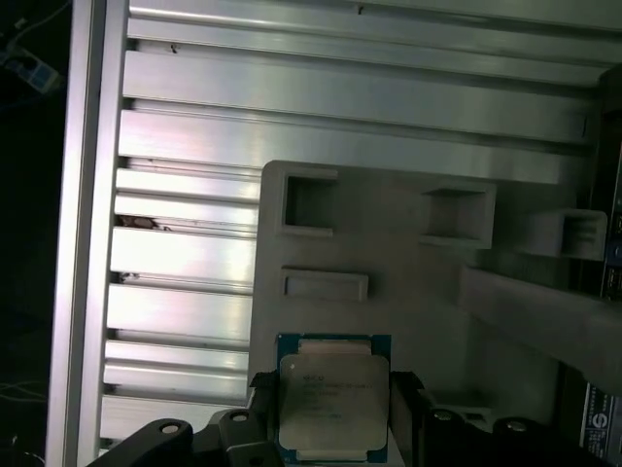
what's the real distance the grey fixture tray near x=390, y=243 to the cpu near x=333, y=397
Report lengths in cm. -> 13.7 cm.
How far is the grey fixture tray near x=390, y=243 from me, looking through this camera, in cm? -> 26.0 cm.
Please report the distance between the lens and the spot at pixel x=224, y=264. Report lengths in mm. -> 265 mm.
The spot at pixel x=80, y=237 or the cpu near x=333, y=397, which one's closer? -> The cpu near x=333, y=397.
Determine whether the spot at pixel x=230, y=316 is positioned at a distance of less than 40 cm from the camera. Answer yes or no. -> Yes.
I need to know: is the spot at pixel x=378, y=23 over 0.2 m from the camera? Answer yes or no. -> Yes.
